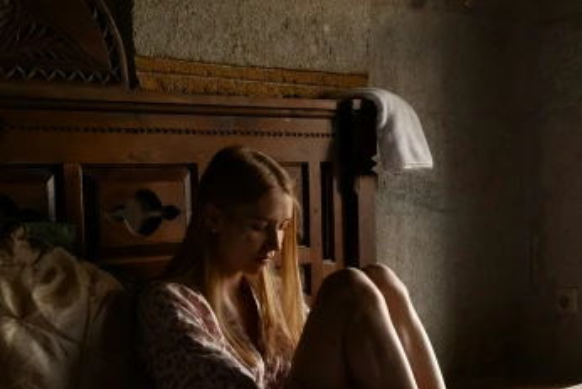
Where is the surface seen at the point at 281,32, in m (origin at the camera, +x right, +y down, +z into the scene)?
(-0.02, -0.43, 3.18)

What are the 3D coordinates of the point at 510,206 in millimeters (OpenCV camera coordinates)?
(766, 38, 3979)

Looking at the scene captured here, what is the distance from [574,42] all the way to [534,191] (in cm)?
53

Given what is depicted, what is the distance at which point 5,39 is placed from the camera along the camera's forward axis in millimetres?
2500

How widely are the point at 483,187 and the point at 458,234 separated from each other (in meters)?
0.21

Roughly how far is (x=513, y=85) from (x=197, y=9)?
4.80ft

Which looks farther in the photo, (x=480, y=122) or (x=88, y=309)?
(x=480, y=122)

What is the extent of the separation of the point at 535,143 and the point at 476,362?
799 millimetres

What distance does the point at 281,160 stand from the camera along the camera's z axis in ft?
9.72

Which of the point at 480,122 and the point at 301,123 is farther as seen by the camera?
the point at 480,122

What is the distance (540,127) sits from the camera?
399cm

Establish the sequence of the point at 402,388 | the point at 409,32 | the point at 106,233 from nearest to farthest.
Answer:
1. the point at 402,388
2. the point at 106,233
3. the point at 409,32

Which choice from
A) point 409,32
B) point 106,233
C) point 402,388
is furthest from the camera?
point 409,32

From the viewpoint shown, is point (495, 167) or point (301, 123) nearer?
point (301, 123)

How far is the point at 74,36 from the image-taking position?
103 inches

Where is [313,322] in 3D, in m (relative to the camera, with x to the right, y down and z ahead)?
(0.04, 0.25, 2.22)

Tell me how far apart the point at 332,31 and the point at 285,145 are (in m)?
0.51

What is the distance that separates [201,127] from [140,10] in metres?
0.30

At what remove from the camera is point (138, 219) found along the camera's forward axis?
2683mm

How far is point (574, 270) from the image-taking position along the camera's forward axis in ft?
12.7

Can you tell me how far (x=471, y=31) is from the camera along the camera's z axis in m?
3.88

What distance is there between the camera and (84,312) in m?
2.28

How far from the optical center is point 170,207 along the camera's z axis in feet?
8.97
